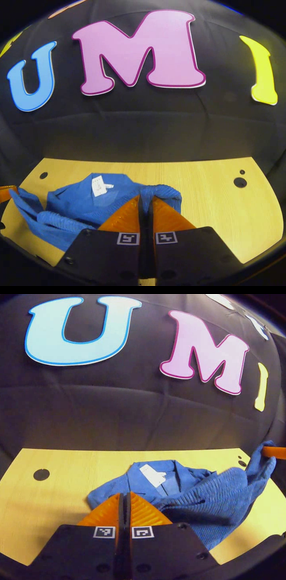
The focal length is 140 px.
1. From where the camera stands, is the pale wooden table at (40, 501) or the spot at (210, 424) closer? Use a full sentence.
Of the pale wooden table at (40, 501) and the spot at (210, 424), the camera is closer to the pale wooden table at (40, 501).
2. Depth to the spot at (5, 409), please. No need to be exact. Use a full sentence.
The picture puts the spot at (5, 409) at a depth of 28 cm.
3. How far back from the lens is the spot at (117, 423)? No need to be exact. Use a full sentence.
Relative to the camera, the spot at (117, 423) sits at a depth of 44 cm.
4. Give me the range from the camera to the spot at (32, 485). No need to be exact. Use a full sentence.
From the lens, the spot at (32, 485) is about 29 cm away.
5. Tell me how far into the scene the spot at (173, 426) sits, measured from the camera. No need to be exact. Use a full sentence.
The camera's distance to the spot at (173, 426) comes out to 51 cm.
6. From this vantage point, how far off is the spot at (73, 488)? No need to be exact. Tell me briefly.
The spot at (73, 488) sits 33 cm from the camera.
